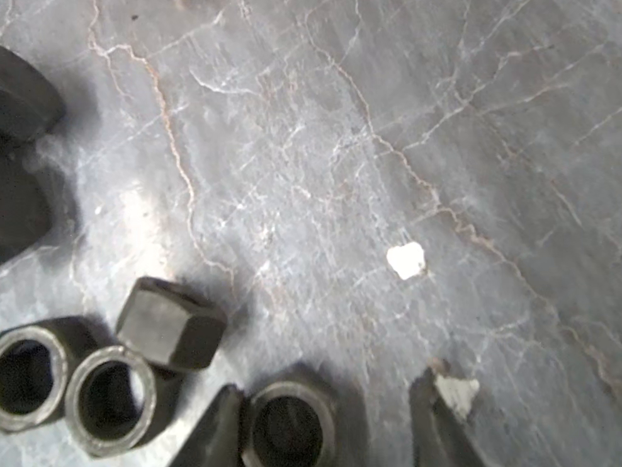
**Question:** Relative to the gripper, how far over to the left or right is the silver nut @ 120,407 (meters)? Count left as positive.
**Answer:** +0.047

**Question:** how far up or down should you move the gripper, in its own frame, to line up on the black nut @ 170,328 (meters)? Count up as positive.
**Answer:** +0.023

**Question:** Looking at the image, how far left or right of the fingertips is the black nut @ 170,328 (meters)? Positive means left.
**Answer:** +0.030

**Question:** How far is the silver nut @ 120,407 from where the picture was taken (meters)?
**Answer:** 0.101

